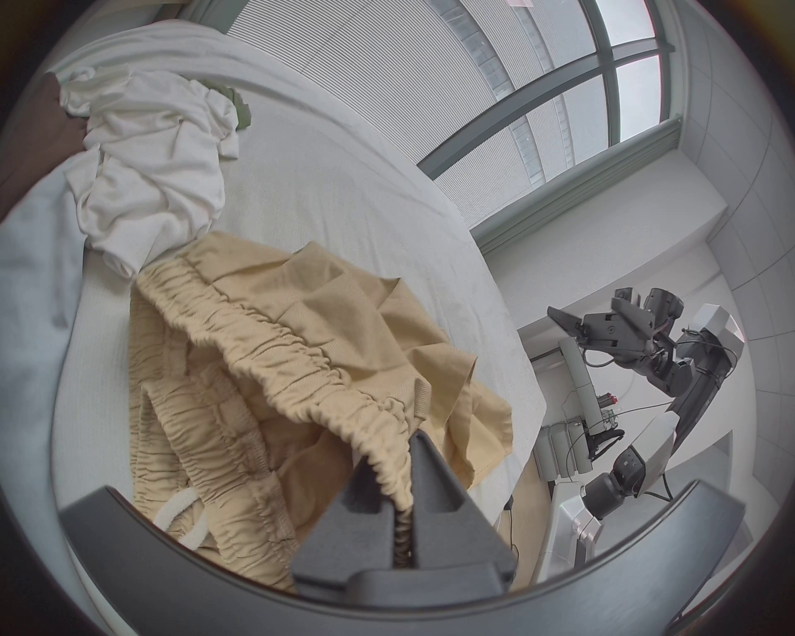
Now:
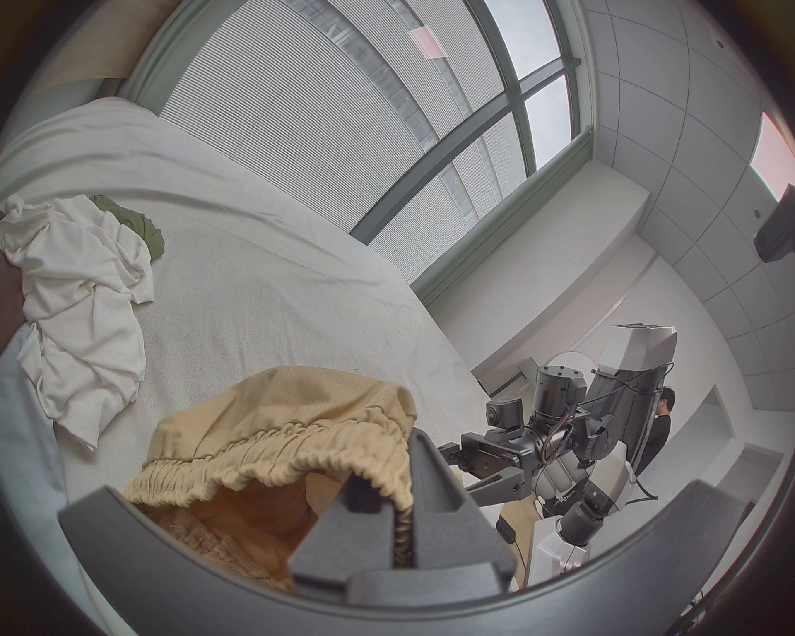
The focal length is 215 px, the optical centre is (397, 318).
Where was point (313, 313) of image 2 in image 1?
[390, 216]
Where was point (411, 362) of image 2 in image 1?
[472, 294]
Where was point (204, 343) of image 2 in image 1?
[288, 206]
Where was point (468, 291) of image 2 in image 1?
[526, 250]
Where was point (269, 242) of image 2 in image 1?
[348, 146]
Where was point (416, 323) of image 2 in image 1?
[476, 263]
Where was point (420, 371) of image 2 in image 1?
[479, 306]
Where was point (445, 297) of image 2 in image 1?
[502, 250]
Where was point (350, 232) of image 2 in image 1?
[417, 165]
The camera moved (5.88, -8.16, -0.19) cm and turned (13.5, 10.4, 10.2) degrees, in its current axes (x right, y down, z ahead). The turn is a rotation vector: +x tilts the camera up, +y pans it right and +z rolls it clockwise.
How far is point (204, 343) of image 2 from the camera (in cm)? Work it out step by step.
Match in image 1: (288, 206)
Lens distortion: too large to triangulate
Estimated depth: about 20.8 cm
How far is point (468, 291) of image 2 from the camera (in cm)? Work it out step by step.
Match in image 1: (526, 250)
Lens distortion: too large to triangulate
Estimated depth: about 204.7 cm
